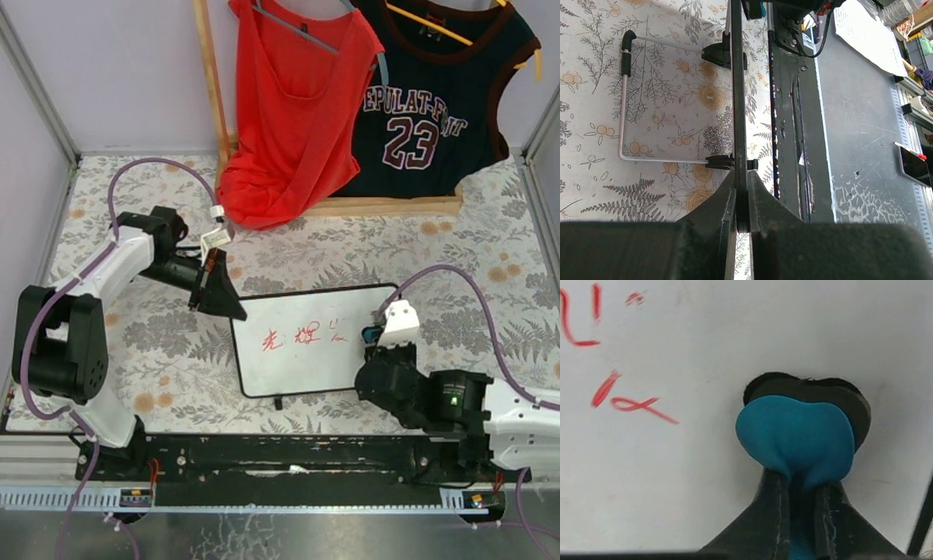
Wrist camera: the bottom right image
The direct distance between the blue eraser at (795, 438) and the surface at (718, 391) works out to 3.3 centimetres.
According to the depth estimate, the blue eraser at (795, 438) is 12.2 centimetres from the camera.
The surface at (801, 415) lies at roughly 12.2 centimetres from the camera.
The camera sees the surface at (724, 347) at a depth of 13.2 centimetres.
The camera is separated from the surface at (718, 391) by 14.2 centimetres.
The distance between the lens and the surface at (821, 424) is 12.1 centimetres.
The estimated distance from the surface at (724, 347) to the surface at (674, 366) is 1.9 centimetres.
